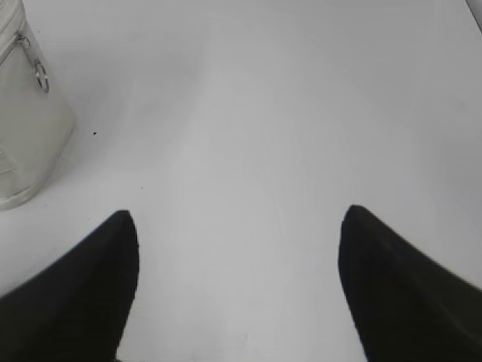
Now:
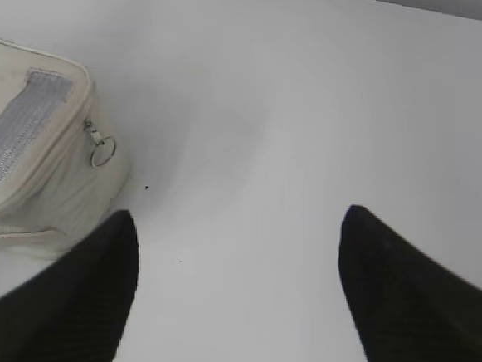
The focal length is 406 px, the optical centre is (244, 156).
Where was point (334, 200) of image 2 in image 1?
[277, 112]
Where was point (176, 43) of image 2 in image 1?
[105, 18]
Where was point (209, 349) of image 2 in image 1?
[179, 252]
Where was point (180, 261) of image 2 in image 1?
[138, 185]
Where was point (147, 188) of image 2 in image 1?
[95, 133]
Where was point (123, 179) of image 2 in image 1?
[68, 128]
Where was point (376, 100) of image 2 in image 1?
[298, 33]
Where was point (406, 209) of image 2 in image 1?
[343, 107]
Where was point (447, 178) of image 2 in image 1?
[373, 78]
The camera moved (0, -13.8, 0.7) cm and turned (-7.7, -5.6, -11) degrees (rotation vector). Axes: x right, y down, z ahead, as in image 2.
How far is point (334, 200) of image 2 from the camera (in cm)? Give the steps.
In image 1: (277, 112)
Lens distortion: small
Without the rotation = (277, 112) rotated by (7.7, 5.6, 11) degrees = (332, 66)
Parallax in y = 66 - 200 = -134 px
Pixels from centre = 66 - 156 = -90 px
Depth = (focal length × move down - pixels from centre × move ahead) / parallax = (406 × (-13.8) - (-90) × 0.7) / (-134) = (-5602.8 - (-63)) / (-134) = -5539.8 / (-134) = 41.3 cm
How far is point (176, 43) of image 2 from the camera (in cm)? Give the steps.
In image 1: (105, 18)
Lens distortion: small
Without the rotation = (105, 18) rotated by (7.7, 5.6, 11) degrees = (176, -63)
Parallax in y = -63 - 43 = -106 px
Pixels from centre = -63 - 156 = -219 px
Depth = (focal length × move down - pixels from centre × move ahead) / parallax = (406 × (-13.8) - (-219) × 0.7) / (-106) = (-5602.8 - (-153.3)) / (-106) = -5449.5 / (-106) = 51.4 cm
